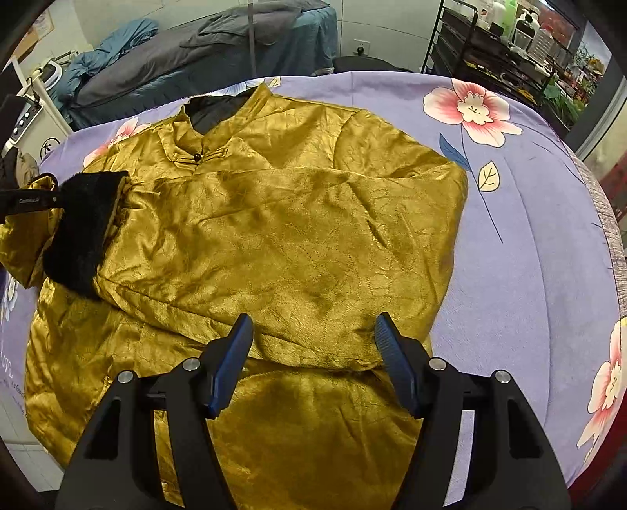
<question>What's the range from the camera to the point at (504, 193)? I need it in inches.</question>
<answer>approximately 8.1 inches</answer>
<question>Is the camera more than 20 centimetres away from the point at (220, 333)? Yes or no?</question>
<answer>no</answer>
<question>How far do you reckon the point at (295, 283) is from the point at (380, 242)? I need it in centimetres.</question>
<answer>approximately 6.2 centimetres</answer>
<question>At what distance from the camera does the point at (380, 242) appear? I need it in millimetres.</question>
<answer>approximately 152 millimetres</answer>
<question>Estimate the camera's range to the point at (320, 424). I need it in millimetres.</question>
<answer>approximately 140 millimetres</answer>
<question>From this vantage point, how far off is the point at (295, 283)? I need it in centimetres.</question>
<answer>approximately 16.0 centimetres</answer>
